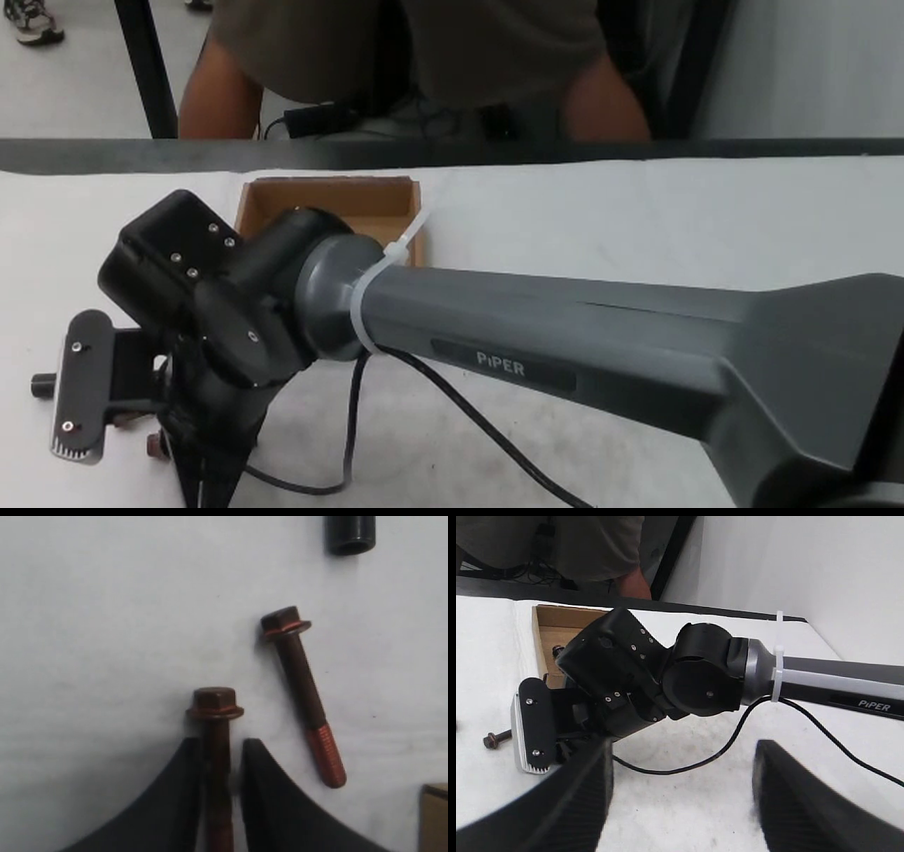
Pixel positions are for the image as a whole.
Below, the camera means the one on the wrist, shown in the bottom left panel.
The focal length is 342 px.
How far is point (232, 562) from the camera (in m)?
0.132
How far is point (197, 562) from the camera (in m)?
0.128
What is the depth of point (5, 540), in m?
0.109
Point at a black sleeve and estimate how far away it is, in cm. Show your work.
Position in the image: (349, 534)
Edges: (324, 536), (375, 536)
Apparent span = 375 − 324 = 51 px
True span ≈ 2.0 cm
Depth = focal length × true span / apparent span = 342 × 2.0 / 51 = 13.4 cm
